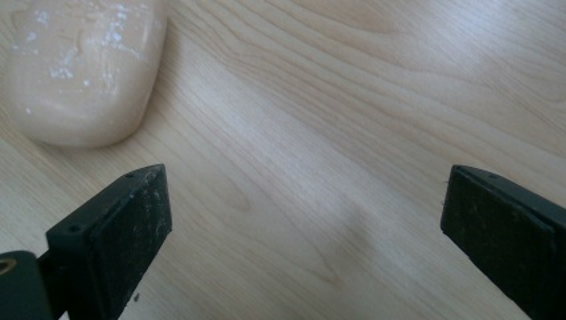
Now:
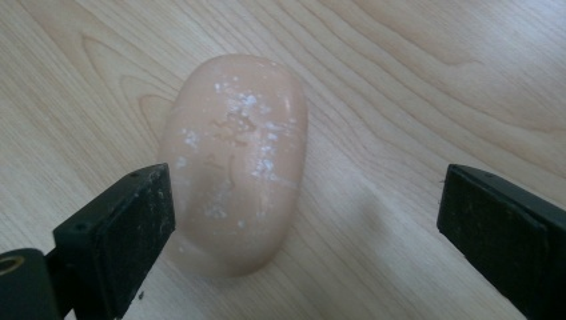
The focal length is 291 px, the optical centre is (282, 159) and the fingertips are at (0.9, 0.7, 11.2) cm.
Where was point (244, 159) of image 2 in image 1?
[92, 32]
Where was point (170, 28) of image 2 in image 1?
out of view
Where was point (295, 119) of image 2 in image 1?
[147, 5]
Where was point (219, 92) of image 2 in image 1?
out of view
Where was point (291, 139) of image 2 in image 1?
[141, 20]
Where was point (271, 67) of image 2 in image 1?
out of view
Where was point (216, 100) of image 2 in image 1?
out of view
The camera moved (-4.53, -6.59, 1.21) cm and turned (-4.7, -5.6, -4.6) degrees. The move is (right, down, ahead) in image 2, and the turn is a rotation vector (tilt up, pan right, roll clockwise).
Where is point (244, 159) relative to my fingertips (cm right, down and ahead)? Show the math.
In image 1: (92, 32)
Lens distortion: small
With the camera's turn undone = (92, 32) rotated by (4.7, 5.6, 4.6) degrees = (135, -3)
Parallax in y = -3 − 159 = -162 px
Pixels from centre = -3 − 159 = -162 px
Depth = (focal length × move down − pixels from centre × move ahead) ÷ parallax = (291 × (-6.59) − (-162) × 1.21) ÷ (-162) = (-1917.69 − (-196.02)) ÷ (-162) = -1721.67 ÷ (-162) = 10.6 cm
Right of the camera = (x − centre x) × depth ÷ focal length = (244 − 282) × 10.6 ÷ 291 = -1.4 cm
Down from the camera = (y − centre y) × depth ÷ focal length = (159 − 159) × 10.6 ÷ 291 = 0.0 cm
From the fingertips = (right, down, depth) − fingertips = (-1.4, 0.0, 10.6) − (0.9, 0.7, 11.2) = (-2.3, -0.7, -0.6) cm
Would the fingertips close on that exact spot? maybe
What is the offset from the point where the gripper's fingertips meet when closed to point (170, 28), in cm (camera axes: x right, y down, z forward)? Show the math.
In image 1: out of view, so can't triangulate
Estimated depth ≈ 14.8 cm
Right of the camera = (x − centre x) × depth ÷ focal length = (170 − 282) × 14.8 ÷ 291 = -5.7 cm
Down from the camera = (y − centre y) × depth ÷ focal length = (28 − 159) × 14.8 ÷ 291 = -6.7 cm
From the fingertips = (right, down, depth) − fingertips = (-5.7, -6.7, 14.8) − (0.9, 0.7, 11.2) = (-6.6, -7.4, 3.6) cm
Would the fingertips close on that exact spot? no
